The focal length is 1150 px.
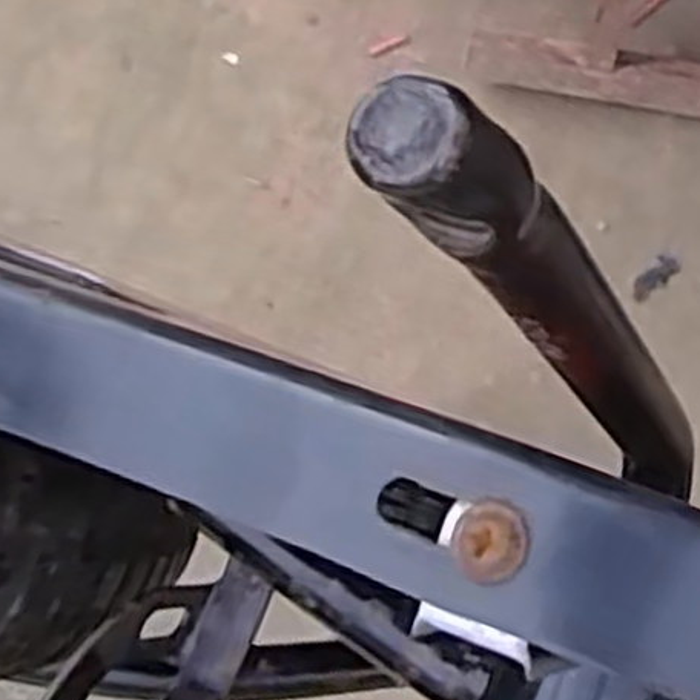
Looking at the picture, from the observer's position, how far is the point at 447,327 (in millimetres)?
780

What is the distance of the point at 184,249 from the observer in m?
0.823

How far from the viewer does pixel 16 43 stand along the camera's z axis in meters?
0.867

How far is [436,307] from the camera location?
0.781 metres

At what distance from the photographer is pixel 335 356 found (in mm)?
782

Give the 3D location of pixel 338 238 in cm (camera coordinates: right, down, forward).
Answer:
(-0.7, -7.7, 79.0)

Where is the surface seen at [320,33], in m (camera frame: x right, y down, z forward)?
(-0.022, -0.230, 0.828)

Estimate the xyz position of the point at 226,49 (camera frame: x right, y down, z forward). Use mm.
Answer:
(-90, -220, 846)

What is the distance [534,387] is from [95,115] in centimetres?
37.2

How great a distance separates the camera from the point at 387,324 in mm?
784

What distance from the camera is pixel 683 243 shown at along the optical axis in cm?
75.9

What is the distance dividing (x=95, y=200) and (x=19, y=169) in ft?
0.193

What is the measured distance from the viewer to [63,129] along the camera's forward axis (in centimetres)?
85.3

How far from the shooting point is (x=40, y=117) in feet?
2.805

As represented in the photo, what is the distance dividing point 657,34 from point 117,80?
0.395 m
